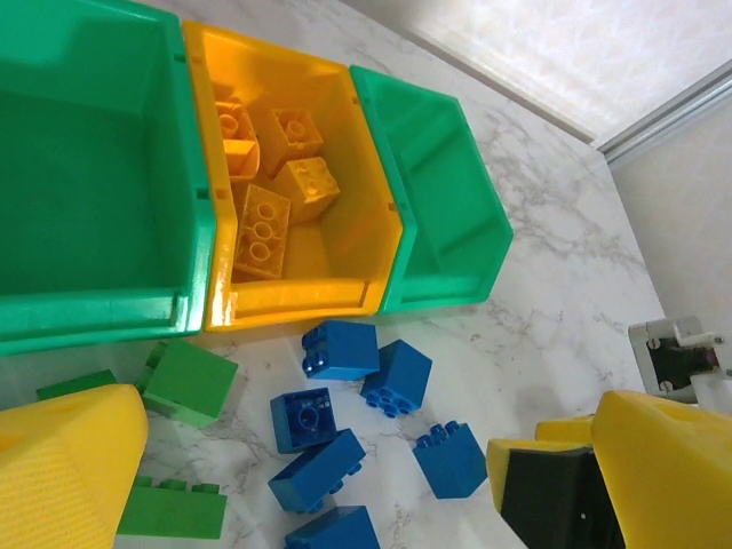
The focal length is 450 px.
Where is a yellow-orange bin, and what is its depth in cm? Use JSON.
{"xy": [339, 254], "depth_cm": 33.4}
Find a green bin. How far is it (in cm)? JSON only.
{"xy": [455, 237], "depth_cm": 40.2}
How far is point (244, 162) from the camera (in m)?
0.307
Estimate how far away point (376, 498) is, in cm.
29.1
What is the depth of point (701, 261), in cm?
67.8
